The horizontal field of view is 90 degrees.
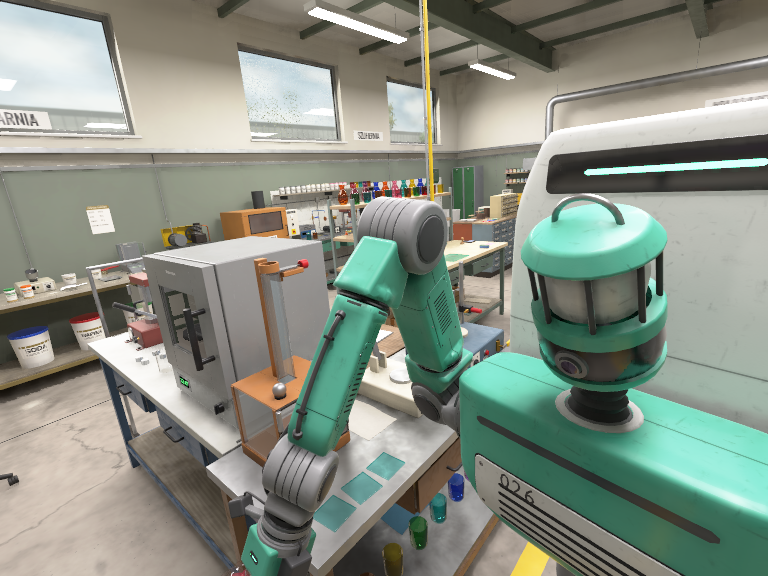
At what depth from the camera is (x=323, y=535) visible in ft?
2.945

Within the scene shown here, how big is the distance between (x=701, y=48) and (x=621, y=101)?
1.256 metres

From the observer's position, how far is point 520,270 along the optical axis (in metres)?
0.702

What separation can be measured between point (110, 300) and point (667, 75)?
882.5 cm

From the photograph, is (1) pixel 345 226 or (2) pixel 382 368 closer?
(2) pixel 382 368

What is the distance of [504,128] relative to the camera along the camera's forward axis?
8740mm

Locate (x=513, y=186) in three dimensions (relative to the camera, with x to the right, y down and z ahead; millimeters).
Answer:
(3007, -2357, 8939)

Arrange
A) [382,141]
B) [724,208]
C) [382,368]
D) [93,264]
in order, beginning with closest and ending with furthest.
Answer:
[724,208], [382,368], [93,264], [382,141]

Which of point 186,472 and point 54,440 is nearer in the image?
point 186,472

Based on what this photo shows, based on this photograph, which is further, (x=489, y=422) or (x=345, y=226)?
(x=345, y=226)

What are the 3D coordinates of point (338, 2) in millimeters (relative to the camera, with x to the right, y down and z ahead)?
(-592, -3716, 5010)

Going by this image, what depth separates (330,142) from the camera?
6495mm

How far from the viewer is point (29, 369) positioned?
356.0 centimetres

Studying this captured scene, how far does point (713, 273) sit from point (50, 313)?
5275 millimetres

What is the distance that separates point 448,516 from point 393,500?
86.7 cm

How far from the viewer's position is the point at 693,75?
612.6 centimetres

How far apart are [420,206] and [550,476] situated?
1.291 ft

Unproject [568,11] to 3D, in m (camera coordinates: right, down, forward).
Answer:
(2.747, -4.117, 5.732)

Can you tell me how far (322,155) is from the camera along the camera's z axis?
6.451m

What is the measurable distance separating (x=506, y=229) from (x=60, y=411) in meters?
5.956

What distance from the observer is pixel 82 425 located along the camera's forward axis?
9.707 feet

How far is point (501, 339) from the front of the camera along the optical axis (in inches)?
67.91

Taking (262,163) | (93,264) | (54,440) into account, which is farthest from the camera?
(262,163)
